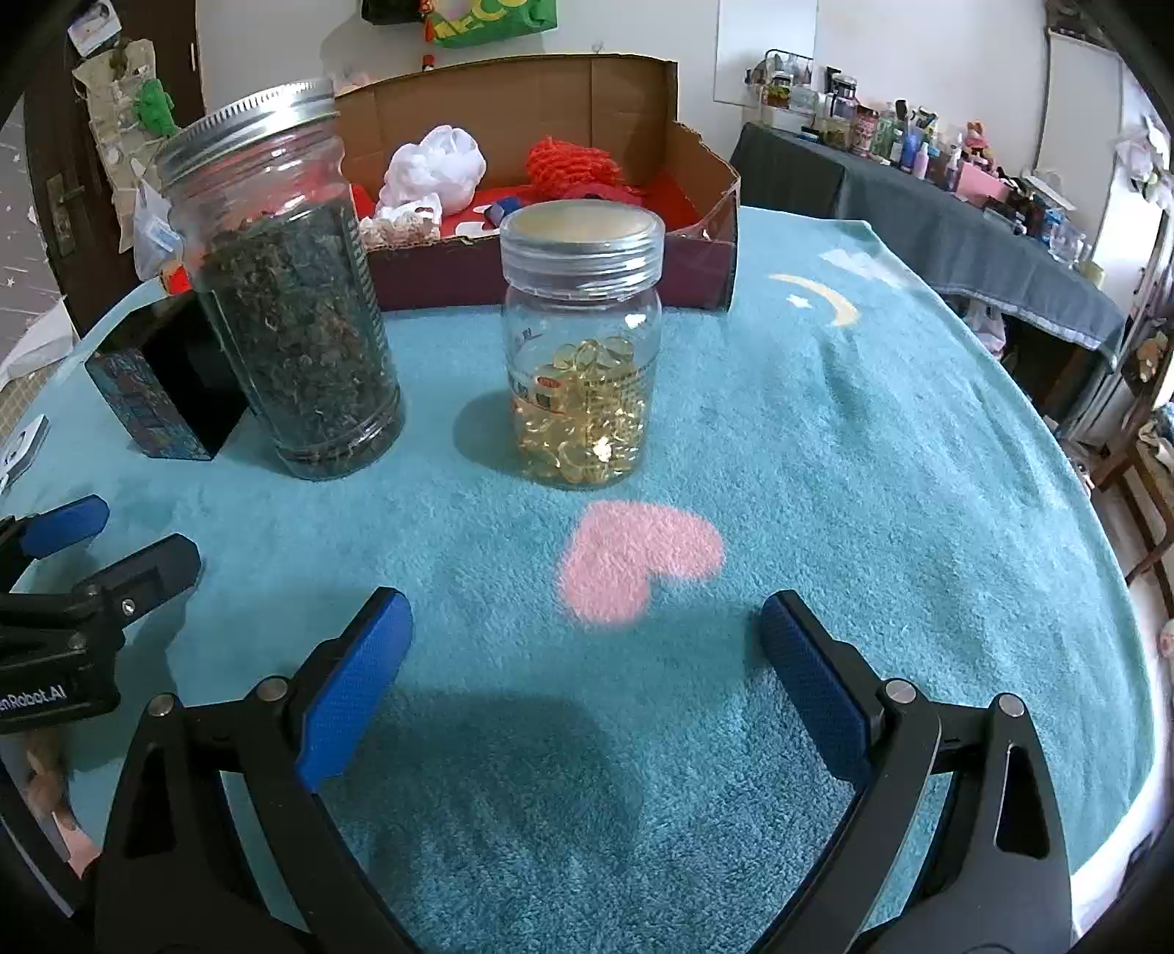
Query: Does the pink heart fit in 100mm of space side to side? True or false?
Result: True
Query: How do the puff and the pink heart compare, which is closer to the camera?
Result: The pink heart
